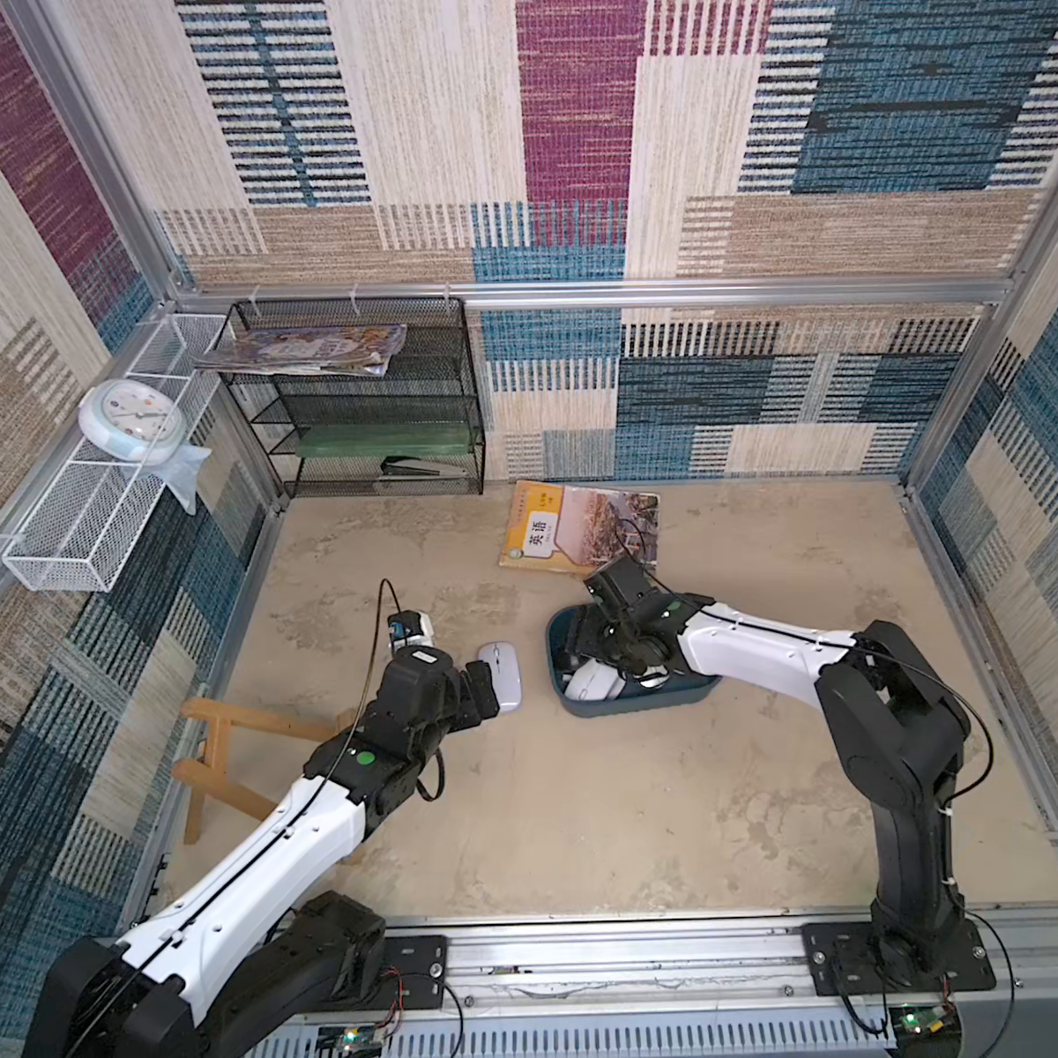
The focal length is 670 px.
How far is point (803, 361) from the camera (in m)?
1.08
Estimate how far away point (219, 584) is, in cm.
108.9
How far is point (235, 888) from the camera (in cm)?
46.9
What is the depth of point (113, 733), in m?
0.83
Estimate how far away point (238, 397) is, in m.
1.09
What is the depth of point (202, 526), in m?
1.03
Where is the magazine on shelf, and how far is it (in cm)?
(365, 349), 88.7 cm
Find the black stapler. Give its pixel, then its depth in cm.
(393, 465), 111.4 cm
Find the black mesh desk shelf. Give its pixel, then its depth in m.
(337, 395), 1.107 m
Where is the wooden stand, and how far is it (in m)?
(210, 773), 0.685 m
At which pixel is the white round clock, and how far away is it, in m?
(124, 420), 0.761 m
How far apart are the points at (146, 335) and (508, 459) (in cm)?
56.8
